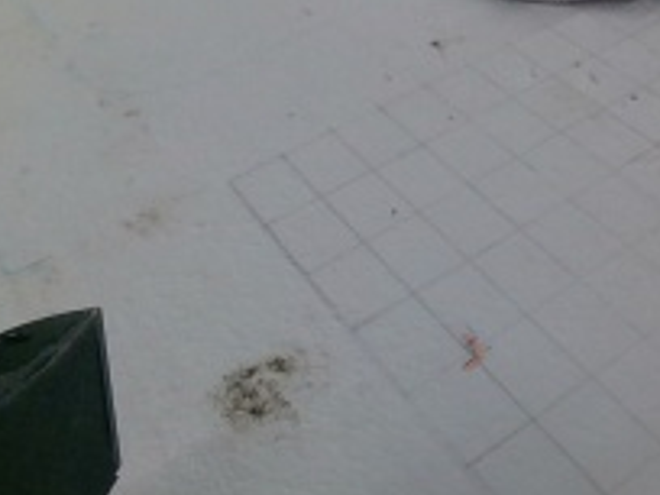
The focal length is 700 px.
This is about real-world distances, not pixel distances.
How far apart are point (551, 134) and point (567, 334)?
8.0 centimetres

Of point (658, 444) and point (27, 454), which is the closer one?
point (27, 454)

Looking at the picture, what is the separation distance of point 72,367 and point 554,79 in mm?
211

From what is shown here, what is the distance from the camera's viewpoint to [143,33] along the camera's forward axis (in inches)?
11.54

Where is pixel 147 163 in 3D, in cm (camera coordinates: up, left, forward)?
(2.7, 6.0, 23.9)

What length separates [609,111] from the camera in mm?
236

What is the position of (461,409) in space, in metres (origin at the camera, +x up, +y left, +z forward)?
(-0.039, -0.032, 0.167)

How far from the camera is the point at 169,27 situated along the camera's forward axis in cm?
29.4

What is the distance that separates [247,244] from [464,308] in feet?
0.22

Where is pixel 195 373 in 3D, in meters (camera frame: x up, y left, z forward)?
(-0.033, 0.034, 0.182)

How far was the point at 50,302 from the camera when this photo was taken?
0.665 feet

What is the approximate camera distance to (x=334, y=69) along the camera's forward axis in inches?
10.44

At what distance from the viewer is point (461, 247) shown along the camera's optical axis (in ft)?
0.66

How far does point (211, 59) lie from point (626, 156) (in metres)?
0.15

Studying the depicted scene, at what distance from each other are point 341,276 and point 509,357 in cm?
5.2

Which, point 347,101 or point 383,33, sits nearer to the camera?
point 347,101

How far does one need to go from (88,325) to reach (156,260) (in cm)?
11.7

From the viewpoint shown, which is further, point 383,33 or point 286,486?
point 383,33

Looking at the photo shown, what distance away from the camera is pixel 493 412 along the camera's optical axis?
166mm

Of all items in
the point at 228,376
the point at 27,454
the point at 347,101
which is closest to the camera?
the point at 27,454

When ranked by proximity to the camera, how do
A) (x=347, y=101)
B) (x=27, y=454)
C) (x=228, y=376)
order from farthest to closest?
(x=347, y=101)
(x=228, y=376)
(x=27, y=454)

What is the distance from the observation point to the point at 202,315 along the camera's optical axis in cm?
19.4

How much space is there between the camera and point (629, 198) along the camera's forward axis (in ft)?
0.68
